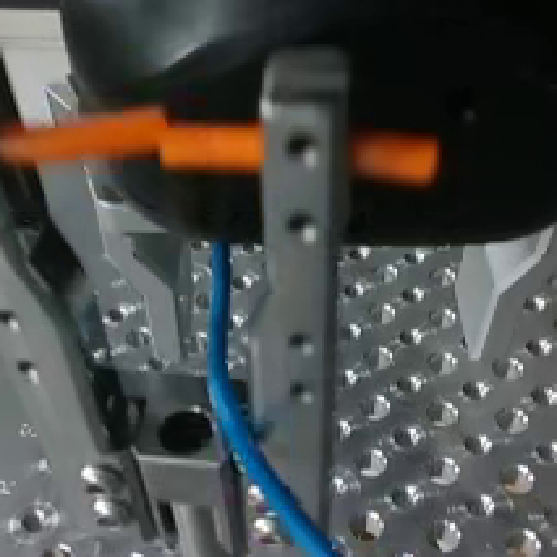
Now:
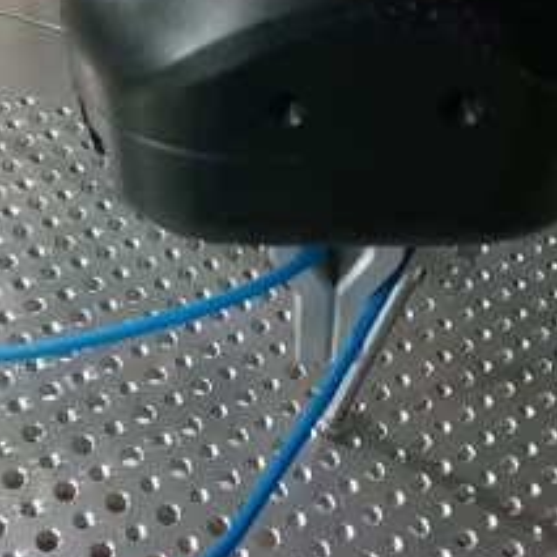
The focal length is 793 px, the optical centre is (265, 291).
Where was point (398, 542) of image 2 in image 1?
out of view
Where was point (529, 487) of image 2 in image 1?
out of view
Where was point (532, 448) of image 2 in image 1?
out of view
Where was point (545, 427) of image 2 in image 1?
out of view
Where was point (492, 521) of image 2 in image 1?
out of view
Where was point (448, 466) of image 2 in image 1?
out of view
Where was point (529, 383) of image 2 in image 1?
out of view
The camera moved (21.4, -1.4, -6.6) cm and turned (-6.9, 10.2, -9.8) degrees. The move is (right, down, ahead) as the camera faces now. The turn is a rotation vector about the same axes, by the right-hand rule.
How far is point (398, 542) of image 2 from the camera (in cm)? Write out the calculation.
Same point in image 1: out of view, so can't triangulate
Depth: about 32.0 cm
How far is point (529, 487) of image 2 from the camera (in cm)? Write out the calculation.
Same point in image 1: out of view, so can't triangulate
Depth: about 34.8 cm
